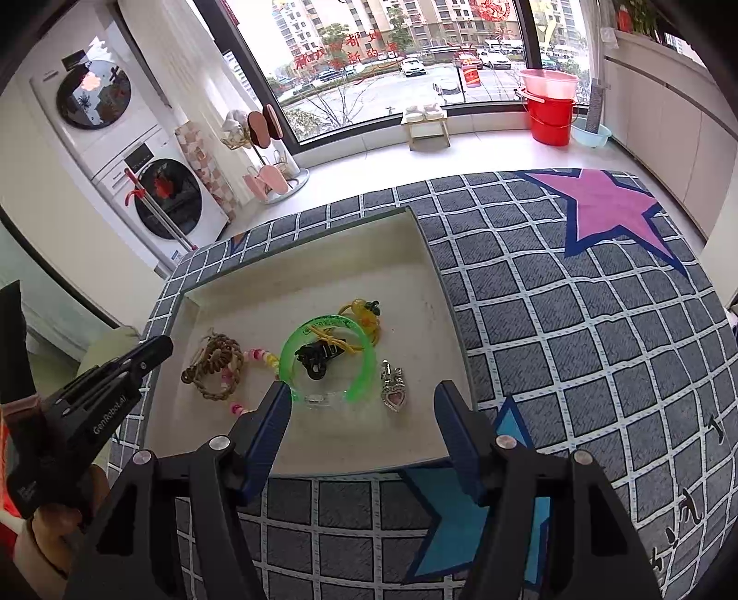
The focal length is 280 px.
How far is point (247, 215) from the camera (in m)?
1.681
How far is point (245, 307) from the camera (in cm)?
28.8
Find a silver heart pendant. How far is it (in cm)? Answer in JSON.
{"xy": [393, 391], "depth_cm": 18.2}
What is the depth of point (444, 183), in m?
0.300
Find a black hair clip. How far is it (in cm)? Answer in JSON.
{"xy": [318, 358], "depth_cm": 20.2}
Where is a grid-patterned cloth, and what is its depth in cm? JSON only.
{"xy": [554, 300], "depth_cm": 18.2}
